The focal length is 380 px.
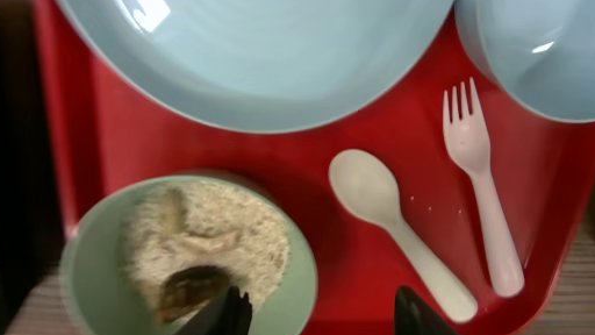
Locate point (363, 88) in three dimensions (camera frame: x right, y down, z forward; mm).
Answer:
(35, -41, 195)

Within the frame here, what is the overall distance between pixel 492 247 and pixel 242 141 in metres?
0.172

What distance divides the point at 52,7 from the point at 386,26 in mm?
157

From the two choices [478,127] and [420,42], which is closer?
[420,42]

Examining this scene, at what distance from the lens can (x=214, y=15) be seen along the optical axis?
19.2 cm

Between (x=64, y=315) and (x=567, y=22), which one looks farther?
(x=64, y=315)

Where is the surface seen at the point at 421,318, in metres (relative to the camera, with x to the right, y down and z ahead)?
(0.024, 0.030, 0.072)

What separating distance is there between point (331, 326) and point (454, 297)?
8.6 centimetres

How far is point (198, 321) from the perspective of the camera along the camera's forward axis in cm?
7.4

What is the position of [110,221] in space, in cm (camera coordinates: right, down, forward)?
(-9.0, 2.6, 18.9)

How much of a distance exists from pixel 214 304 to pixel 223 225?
135 mm

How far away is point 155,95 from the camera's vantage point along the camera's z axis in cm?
18.5

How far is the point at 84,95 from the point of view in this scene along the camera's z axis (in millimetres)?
198

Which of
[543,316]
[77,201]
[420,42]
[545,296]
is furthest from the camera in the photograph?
[543,316]

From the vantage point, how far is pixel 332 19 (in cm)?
19.4

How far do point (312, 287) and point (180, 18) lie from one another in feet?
0.510

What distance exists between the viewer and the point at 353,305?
253 millimetres

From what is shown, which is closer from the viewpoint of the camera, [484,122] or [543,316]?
[484,122]

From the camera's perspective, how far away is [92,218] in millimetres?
179

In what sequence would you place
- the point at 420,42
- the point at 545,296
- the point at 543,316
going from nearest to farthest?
the point at 420,42, the point at 545,296, the point at 543,316

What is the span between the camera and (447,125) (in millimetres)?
211

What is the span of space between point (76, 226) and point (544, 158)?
27.9cm

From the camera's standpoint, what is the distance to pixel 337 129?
0.702 ft
